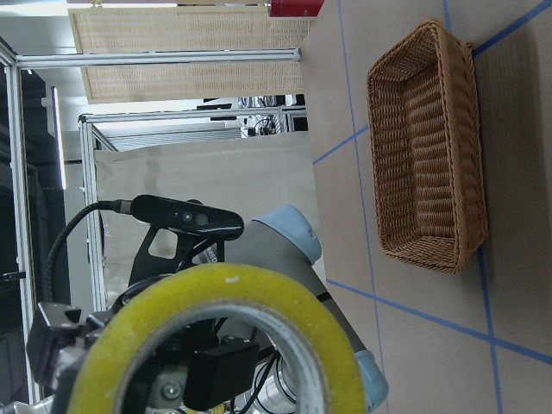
Estimate depth: pixel (545, 206). Measure in inches.

17.9 in

What depth would a depth sensor at the camera report for pixel (260, 235) in inches?

16.9 in

Length of the straight line joining pixel (232, 370) and pixel (535, 369) in inches?

17.7 in

